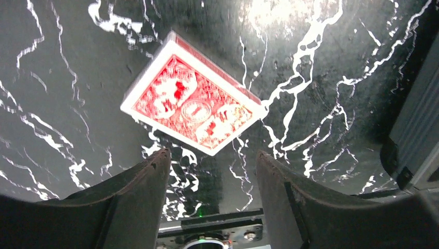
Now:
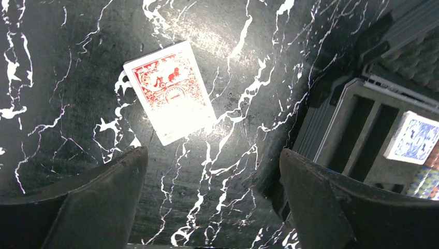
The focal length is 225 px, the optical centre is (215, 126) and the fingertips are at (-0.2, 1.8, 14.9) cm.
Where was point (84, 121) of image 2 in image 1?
[130, 153]
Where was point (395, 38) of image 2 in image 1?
out of view
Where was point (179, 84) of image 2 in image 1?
[193, 98]
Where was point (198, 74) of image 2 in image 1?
[209, 74]
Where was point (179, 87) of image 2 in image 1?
[194, 100]
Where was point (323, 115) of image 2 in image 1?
out of view
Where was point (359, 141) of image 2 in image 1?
out of view
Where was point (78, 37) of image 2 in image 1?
[67, 93]
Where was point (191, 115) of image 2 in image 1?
[228, 117]
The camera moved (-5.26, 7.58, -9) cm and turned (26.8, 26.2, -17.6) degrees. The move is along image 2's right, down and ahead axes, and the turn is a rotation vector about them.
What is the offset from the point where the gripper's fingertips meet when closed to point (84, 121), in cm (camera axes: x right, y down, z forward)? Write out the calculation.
In image 1: (130, 153)
Lens distortion: small
Without the rotation = (130, 153) rotated by (-26.8, -26.2, 17.6) degrees = (-95, 245)
Shift in x = -95 - 84 = -179 px
Pixels from centre = -95 - 215 = -310 px
Depth = (focal length · move right - pixels from centre · move ahead) / shift = (225 · (-5.26) - (-310) · (-9)) / (-179) = (-1183.5 - 2790) / (-179) = -3973.5 / (-179) = 22.2 cm
Right of the camera ≈ -13.1 cm
Down from the camera ≈ -0.5 cm
Offset = (right, down, depth) - fingertips = (-13.1, -0.5, 22.2) - (-0.2, 1.8, 14.9) = (-12.9, -2.3, 7.3) cm
Would the fingertips close on that exact spot? no
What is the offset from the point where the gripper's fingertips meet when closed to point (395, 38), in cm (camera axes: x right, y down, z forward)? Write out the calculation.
In image 1: out of view, so can't triangulate
Depth by eye ≈ 20.8 cm
Right of the camera ≈ 17.0 cm
Down from the camera ≈ -8.3 cm
Offset = (right, down, depth) - fingertips = (17.0, -8.3, 20.8) - (-0.2, 1.8, 14.9) = (17.2, -10.1, 5.9) cm
Would the fingertips close on that exact spot? no
